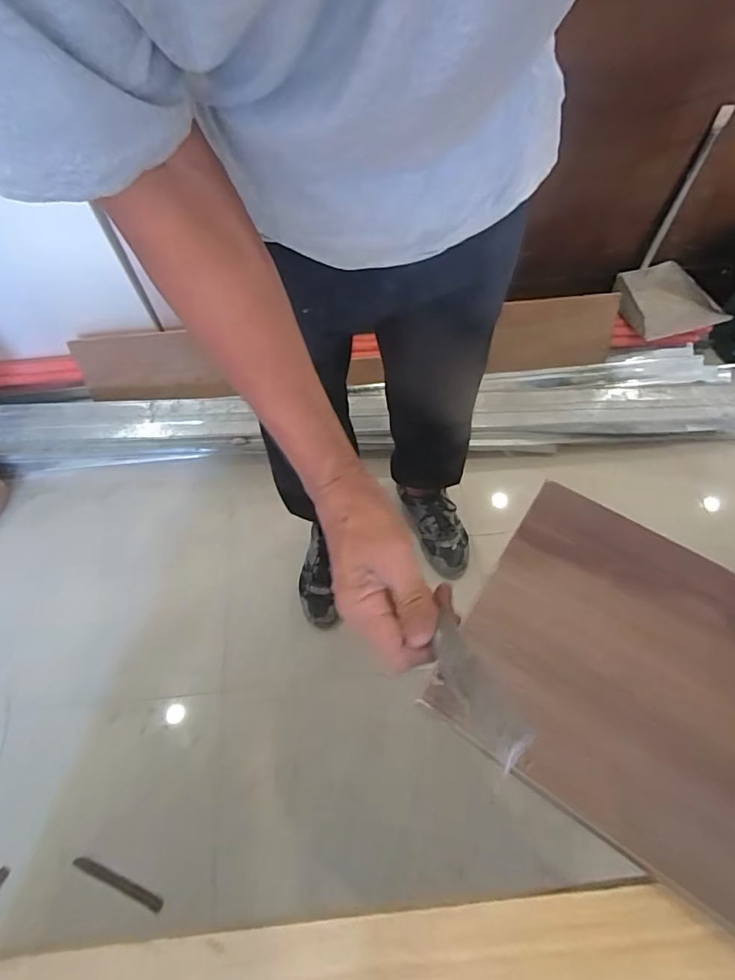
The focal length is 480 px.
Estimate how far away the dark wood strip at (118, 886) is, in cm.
88.9
